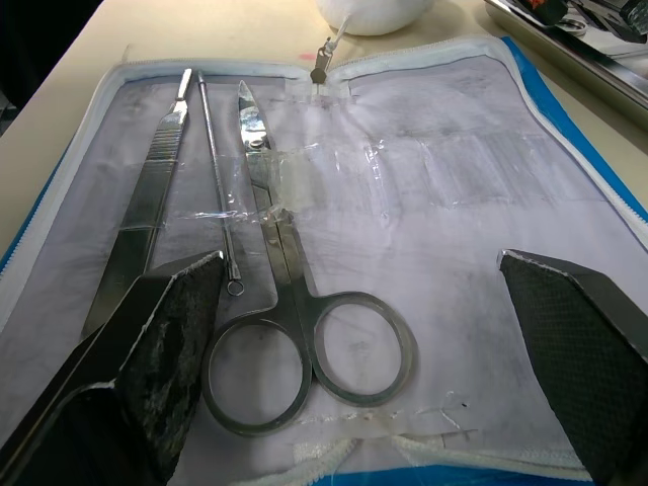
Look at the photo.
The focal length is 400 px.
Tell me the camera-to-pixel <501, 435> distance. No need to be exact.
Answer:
80 mm
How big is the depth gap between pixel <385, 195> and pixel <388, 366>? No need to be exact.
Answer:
31 mm
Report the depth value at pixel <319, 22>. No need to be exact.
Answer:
216 mm
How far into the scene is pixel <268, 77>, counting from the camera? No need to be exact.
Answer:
166 mm
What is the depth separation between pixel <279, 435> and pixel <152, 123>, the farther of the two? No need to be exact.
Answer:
63 mm
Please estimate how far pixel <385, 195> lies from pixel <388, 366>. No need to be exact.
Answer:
53 mm
